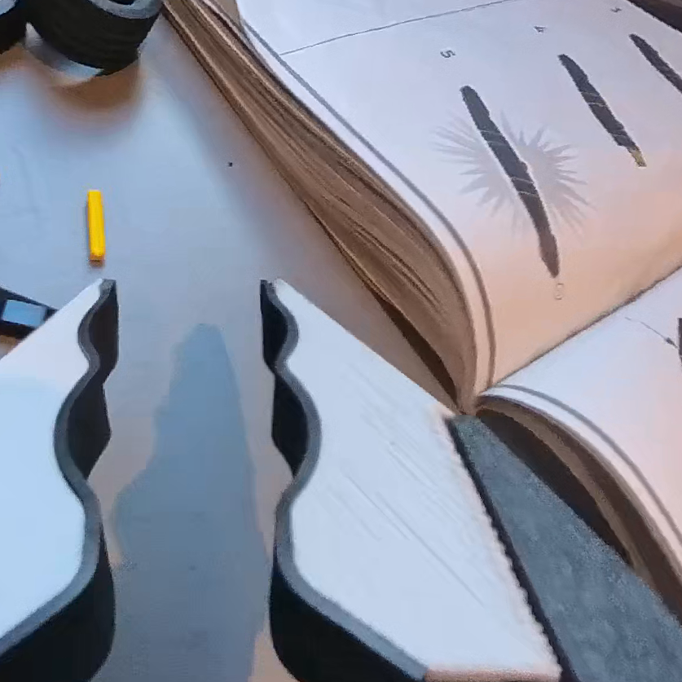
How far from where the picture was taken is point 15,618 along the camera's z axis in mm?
61

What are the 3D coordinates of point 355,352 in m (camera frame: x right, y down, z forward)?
(0.001, 0.002, 0.115)

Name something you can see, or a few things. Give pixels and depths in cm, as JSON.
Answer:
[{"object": "thick open instruction booklet", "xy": [515, 81], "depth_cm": 24.8}, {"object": "pin", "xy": [95, 224], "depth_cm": 18.1}]

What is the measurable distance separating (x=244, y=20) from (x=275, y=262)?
0.08 metres

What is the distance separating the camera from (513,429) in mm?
216

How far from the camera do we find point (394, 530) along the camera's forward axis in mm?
81

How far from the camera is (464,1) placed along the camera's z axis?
10.82 inches

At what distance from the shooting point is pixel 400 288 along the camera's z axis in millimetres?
206

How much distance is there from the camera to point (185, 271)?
0.19 metres

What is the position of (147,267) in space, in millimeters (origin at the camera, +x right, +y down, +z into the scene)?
(-58, -22, 187)

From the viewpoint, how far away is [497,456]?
0.10m

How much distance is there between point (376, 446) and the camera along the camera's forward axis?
3.69 inches
